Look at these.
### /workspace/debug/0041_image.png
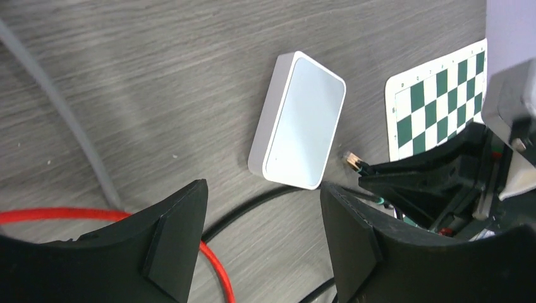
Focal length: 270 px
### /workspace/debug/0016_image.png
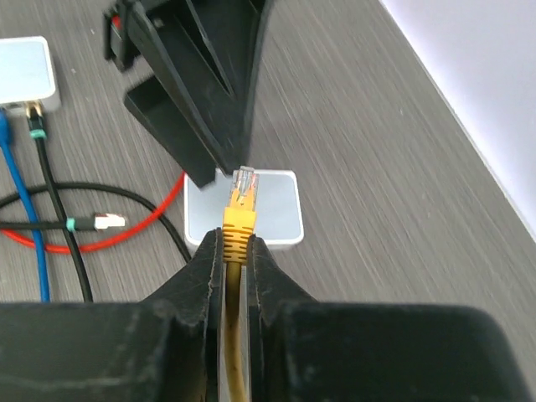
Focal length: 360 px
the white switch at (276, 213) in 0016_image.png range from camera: 0.323 metres
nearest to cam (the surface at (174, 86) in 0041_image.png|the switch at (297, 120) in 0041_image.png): the surface at (174, 86) in 0041_image.png
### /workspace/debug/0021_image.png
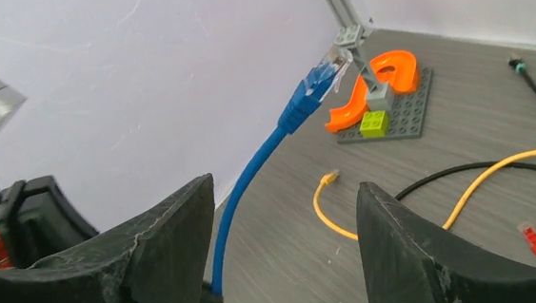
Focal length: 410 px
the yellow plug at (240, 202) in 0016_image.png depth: 0.144 metres
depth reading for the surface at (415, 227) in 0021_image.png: 0.096 metres
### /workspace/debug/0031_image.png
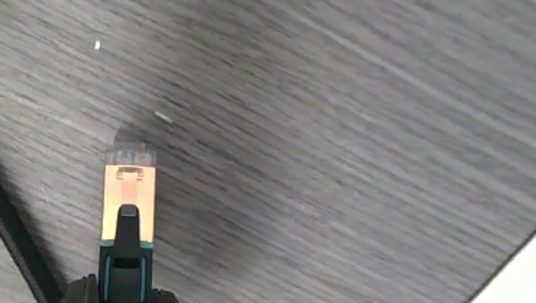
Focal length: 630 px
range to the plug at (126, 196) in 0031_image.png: 0.134 metres
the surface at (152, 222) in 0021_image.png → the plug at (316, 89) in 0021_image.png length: 0.098 metres
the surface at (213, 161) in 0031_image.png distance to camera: 0.151 metres
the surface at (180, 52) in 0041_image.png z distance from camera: 0.181 metres
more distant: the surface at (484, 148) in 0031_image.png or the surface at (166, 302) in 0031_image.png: the surface at (484, 148) in 0031_image.png
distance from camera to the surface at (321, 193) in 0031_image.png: 0.155 metres
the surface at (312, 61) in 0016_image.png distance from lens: 0.437 metres
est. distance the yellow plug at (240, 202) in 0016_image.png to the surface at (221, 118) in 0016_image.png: 0.047 metres
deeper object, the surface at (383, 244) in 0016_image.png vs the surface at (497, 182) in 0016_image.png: the surface at (497, 182) in 0016_image.png
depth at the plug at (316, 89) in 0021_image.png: 0.175 metres
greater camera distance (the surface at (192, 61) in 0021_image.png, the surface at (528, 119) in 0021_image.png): the surface at (192, 61) in 0021_image.png
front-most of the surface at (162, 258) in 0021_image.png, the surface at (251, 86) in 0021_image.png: the surface at (162, 258) in 0021_image.png
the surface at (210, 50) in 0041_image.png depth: 0.193 metres
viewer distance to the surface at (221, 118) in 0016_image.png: 0.168 metres
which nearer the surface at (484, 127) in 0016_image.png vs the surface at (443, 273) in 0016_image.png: the surface at (443, 273) in 0016_image.png
